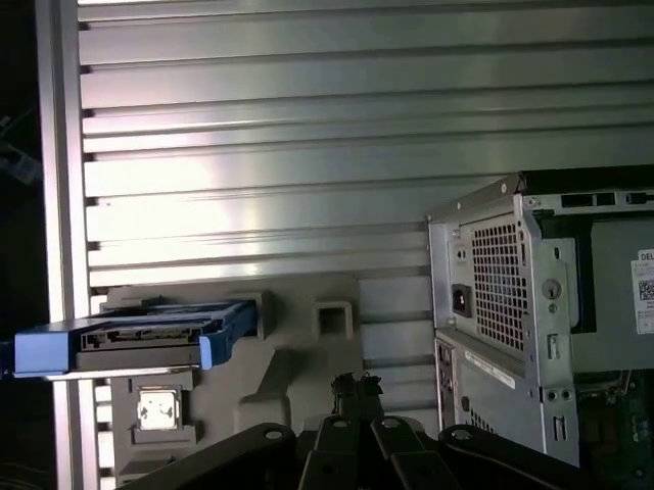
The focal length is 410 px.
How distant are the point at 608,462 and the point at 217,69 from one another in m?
0.48

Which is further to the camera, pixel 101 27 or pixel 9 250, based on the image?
pixel 9 250

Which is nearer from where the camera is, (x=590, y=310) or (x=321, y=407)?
(x=590, y=310)

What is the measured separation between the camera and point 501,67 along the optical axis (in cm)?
36.2

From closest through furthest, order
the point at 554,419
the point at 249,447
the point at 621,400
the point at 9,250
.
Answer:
the point at 249,447
the point at 554,419
the point at 621,400
the point at 9,250

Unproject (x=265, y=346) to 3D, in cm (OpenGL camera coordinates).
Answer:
(-5.2, -8.2, -34.4)

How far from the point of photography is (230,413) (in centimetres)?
34.1

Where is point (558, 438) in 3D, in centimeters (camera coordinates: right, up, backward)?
(10.7, -8.7, -18.4)

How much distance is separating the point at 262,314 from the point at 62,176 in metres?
0.22

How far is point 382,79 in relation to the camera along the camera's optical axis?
358 mm

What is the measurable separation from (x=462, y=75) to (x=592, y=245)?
0.732ft

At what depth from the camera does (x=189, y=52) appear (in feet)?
1.16

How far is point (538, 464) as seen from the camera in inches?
3.53

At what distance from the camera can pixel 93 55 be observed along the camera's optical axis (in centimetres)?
35.3

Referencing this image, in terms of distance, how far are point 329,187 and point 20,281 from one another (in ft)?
3.80

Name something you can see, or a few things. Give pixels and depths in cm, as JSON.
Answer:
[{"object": "grey holder", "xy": [308, 357], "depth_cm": 34.6}, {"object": "disk", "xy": [134, 338], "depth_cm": 19.9}]

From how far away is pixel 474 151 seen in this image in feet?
1.18

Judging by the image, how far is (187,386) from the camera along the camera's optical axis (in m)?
0.33
